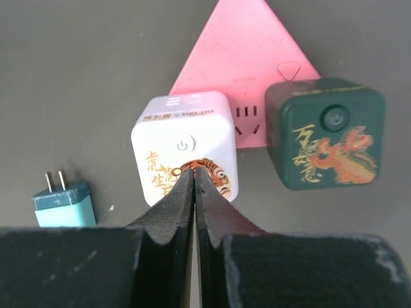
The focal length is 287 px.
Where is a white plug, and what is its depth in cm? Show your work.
Location: (183, 149)
Edge pixels: (133, 153), (235, 144)
Apparent size = √((235 − 133)² + (153 − 144)²) = 102 px
True size ≈ 5.6 cm
Depth = focal length × true size / apparent size = 287 × 5.6 / 102 = 15.8 cm
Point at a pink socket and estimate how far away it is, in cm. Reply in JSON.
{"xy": [242, 53], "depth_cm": 19.4}
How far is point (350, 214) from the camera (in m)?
0.249
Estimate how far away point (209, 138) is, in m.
0.154
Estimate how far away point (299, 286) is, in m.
0.031
